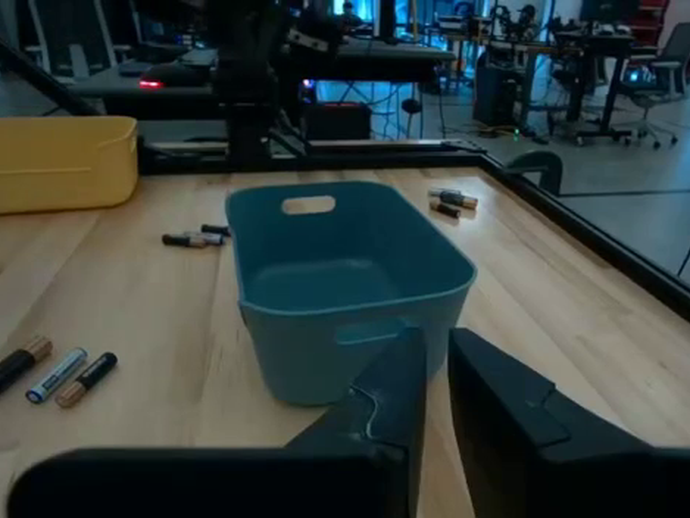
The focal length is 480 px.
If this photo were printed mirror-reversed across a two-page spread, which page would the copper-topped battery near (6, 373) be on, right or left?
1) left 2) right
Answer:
2)
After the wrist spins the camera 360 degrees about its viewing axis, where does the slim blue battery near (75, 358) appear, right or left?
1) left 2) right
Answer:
1)
